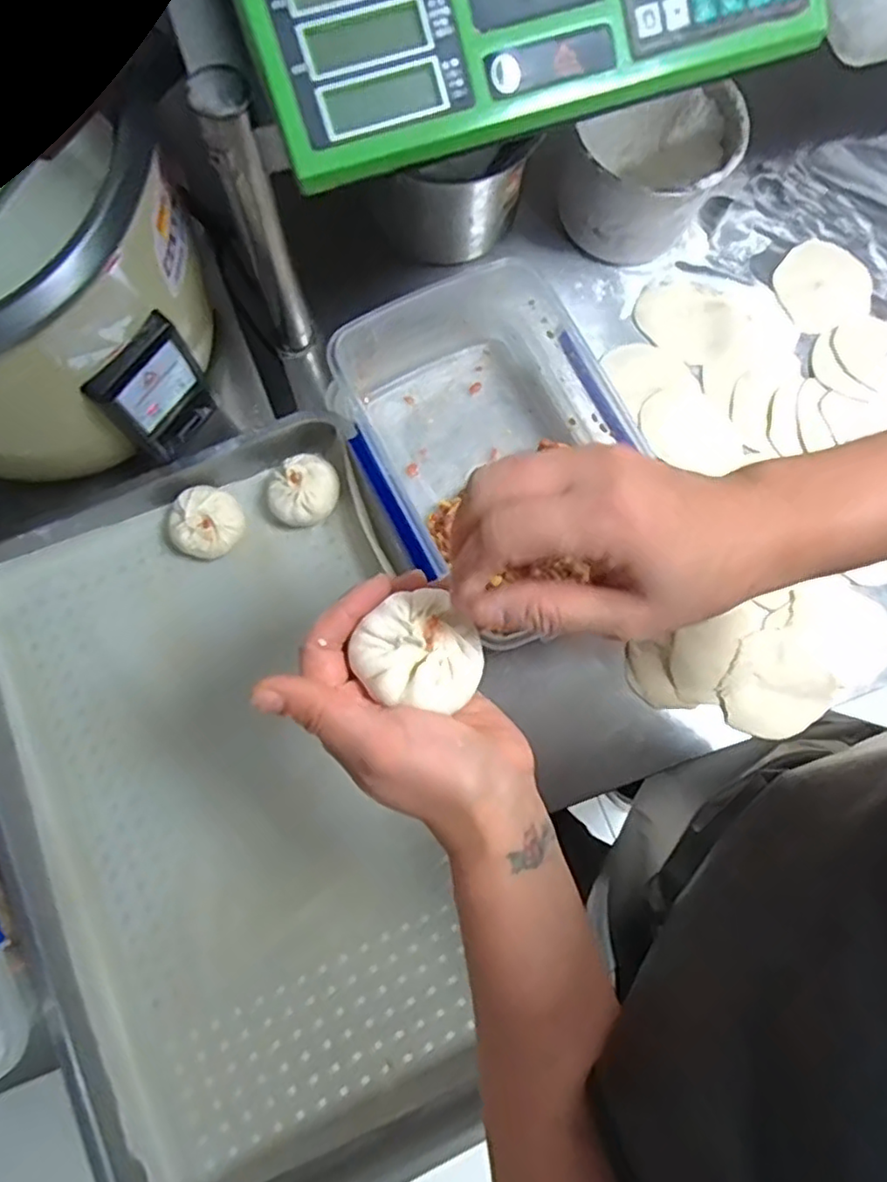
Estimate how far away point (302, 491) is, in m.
0.577
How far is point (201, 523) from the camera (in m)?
0.566
